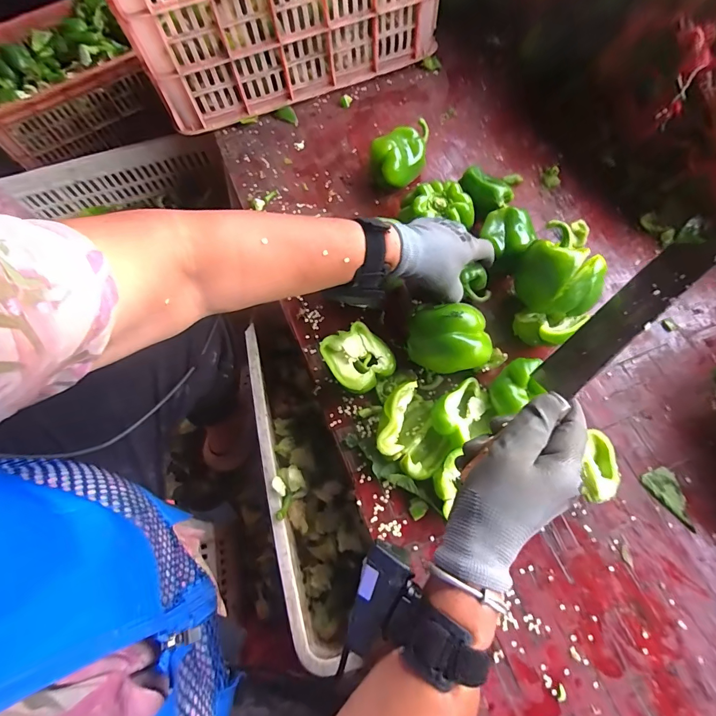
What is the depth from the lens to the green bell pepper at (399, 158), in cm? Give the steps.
Edge pixels: (399, 126), (399, 189)
Actual size across the view ~ 9.7 cm
Size in the image = 189 - 126 = 63 px
Focal length ~ 380 px
Depth = focal length * actual size / size in the image = 380 * 9.7 / 63 = 58.5 cm
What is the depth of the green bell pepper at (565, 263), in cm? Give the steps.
Edge pixels: (559, 220), (559, 318)
Actual size across the view ~ 11.5 cm
Size in the image = 318 - 220 = 98 px
Depth = focal length * actual size / size in the image = 380 * 11.5 / 98 = 44.6 cm
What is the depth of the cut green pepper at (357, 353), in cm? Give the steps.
Edge pixels: (330, 335), (370, 390)
Actual size across the view ~ 8.5 cm
Size in the image = sqrt((370 - 330)**2 + (390 - 335)**2) = 68 px
Depth = focal length * actual size / size in the image = 380 * 8.5 / 68 = 47.5 cm
